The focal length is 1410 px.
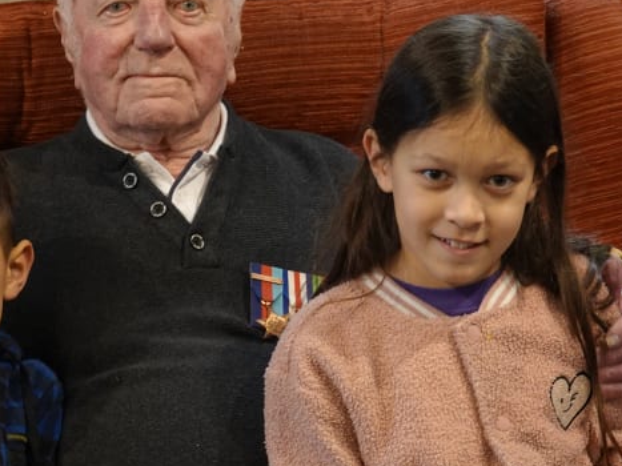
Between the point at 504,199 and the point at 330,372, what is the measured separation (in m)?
0.25

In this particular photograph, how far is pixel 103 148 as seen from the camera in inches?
69.5

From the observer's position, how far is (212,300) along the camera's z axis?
1691 mm

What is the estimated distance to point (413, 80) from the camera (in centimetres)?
137

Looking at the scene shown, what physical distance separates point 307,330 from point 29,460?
38 cm

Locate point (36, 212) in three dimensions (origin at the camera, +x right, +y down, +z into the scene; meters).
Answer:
(-0.34, -0.03, 1.74)

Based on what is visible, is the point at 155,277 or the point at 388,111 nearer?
the point at 388,111

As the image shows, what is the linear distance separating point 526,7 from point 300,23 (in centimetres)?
31

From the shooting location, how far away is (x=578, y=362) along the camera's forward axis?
1451 mm

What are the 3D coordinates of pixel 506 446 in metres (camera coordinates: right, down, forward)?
(0.19, 0.21, 1.38)

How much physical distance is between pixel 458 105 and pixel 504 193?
0.10 metres

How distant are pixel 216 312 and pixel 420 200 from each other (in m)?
0.41

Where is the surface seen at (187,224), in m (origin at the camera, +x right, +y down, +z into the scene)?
(-0.15, -0.01, 1.72)

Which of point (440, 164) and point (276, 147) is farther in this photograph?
point (276, 147)

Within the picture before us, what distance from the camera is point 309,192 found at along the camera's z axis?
1799 mm

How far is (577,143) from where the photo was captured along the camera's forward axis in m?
1.90

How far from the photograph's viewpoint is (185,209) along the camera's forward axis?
1.76 meters

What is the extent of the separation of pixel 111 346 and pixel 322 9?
1.91 ft

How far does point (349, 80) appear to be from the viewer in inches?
76.4

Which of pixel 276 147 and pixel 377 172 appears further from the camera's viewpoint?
pixel 276 147

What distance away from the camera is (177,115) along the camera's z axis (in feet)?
5.71
